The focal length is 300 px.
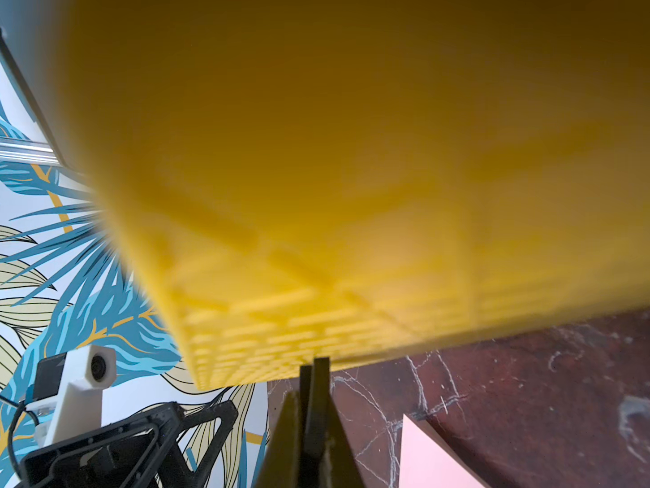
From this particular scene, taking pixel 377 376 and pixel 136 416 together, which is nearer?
pixel 136 416

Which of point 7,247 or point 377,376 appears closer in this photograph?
point 377,376

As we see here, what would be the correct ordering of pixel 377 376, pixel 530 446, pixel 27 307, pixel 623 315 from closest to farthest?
pixel 623 315, pixel 530 446, pixel 377 376, pixel 27 307

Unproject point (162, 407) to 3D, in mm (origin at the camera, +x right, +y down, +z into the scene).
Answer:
(-98, 91, 178)

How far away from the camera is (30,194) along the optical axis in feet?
1.99

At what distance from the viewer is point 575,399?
138 mm

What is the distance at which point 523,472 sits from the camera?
156 millimetres

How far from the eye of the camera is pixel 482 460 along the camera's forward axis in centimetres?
17.6

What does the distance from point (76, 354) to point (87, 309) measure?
1.479 feet

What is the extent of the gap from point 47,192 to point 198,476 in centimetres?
69.3

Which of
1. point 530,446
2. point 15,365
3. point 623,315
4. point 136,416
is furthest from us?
point 15,365

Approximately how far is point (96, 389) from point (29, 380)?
0.45 meters

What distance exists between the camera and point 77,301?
1.897ft

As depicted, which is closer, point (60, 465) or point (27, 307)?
point (60, 465)

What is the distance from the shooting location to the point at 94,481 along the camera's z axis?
0.17 meters

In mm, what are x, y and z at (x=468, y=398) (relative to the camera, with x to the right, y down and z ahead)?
(83, 84, 186)

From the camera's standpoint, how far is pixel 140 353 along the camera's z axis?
59.5 cm

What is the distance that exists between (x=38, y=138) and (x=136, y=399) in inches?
22.22

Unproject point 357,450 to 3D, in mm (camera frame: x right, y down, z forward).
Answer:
(7, 46, 75)

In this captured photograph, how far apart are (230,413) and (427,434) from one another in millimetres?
165

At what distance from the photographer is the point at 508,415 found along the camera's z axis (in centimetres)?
16.4

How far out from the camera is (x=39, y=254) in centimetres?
57.8

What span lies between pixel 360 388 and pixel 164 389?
48.5cm
